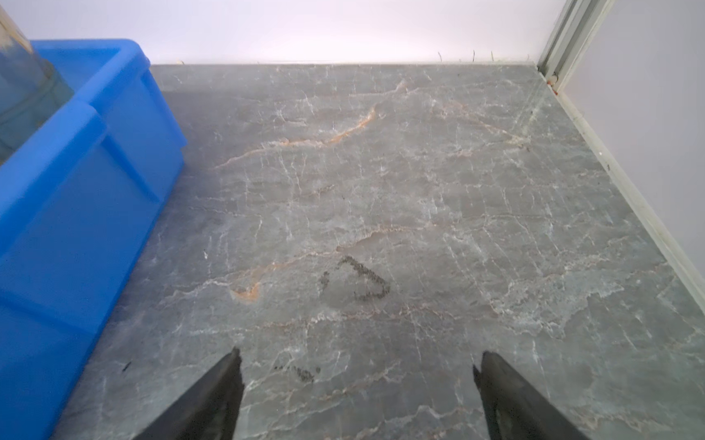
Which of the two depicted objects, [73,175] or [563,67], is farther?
[563,67]

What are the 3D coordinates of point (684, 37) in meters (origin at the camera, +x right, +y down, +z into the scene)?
(0.291, -0.150, 0.228)

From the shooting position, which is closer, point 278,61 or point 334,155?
point 334,155

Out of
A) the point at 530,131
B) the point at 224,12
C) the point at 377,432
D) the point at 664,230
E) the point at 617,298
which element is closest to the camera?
the point at 377,432

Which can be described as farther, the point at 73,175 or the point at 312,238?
the point at 312,238

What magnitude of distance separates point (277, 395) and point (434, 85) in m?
0.338

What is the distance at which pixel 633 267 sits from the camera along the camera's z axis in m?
0.197

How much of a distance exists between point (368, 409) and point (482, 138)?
0.250m

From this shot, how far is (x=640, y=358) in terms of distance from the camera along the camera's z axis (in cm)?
16.5

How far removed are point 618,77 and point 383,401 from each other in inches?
15.49

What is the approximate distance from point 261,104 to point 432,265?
25.9 centimetres

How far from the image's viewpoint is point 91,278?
17.3 cm

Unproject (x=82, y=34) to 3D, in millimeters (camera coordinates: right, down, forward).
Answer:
(-382, -246, 397)

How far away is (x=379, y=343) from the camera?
0.176 metres

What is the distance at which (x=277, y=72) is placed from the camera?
1.190ft

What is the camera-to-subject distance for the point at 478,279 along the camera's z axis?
0.645 feet

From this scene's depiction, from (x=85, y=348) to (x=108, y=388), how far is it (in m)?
0.027

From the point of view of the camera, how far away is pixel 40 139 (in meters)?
0.140

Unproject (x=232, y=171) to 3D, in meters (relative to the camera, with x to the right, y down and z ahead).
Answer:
(-0.113, -0.043, 0.264)

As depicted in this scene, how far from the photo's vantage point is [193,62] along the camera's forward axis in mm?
416

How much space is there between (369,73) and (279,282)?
281 millimetres

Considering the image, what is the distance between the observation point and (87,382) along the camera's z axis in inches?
6.72

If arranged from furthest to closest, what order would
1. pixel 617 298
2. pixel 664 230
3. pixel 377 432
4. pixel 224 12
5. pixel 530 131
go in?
pixel 224 12 > pixel 530 131 > pixel 664 230 > pixel 617 298 > pixel 377 432
